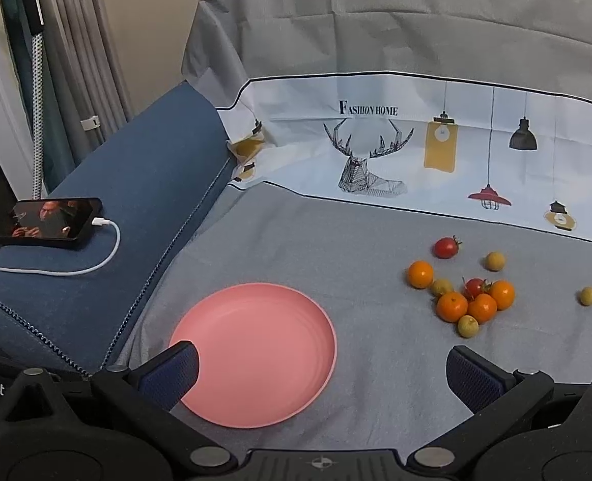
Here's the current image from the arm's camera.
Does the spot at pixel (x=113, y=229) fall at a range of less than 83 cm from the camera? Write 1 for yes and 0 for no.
1
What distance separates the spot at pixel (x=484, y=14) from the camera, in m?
0.558 m
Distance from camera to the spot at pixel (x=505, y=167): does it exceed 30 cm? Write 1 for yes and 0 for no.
1
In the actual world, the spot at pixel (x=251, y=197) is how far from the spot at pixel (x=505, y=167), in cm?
48.0 cm
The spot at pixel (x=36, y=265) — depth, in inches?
14.4 in
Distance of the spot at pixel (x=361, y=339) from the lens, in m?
0.442 m
